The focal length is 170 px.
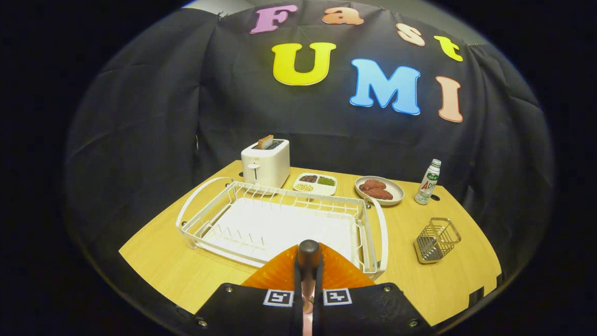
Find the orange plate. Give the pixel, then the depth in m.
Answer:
(278, 275), 0.086 m

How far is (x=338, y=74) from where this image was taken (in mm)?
653

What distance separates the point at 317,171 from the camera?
0.782 meters

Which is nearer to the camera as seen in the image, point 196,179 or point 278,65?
point 278,65

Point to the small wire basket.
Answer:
[437, 240]

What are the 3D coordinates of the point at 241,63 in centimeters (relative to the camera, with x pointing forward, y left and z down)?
(68.2, 31.1, -63.2)

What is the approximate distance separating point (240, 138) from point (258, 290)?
0.858 m

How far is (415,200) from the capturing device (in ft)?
1.721

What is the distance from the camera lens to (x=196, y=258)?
255mm

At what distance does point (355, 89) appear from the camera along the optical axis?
0.662m

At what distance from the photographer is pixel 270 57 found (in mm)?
659

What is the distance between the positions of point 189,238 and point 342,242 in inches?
13.65

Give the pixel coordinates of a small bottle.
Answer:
(428, 181)

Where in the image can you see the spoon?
(308, 252)

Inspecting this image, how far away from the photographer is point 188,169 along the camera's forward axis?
828 millimetres

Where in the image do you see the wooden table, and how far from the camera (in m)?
(183, 265), 0.225 m

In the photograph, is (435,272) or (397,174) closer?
(435,272)

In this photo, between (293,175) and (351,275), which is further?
(293,175)

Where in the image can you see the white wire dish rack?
[280,221]

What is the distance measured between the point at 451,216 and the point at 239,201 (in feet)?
2.448

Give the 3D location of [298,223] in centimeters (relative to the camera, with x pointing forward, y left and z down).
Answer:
(40.4, 0.2, 16.0)

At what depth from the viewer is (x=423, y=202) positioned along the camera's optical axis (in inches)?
19.16

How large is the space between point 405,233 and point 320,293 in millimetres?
415
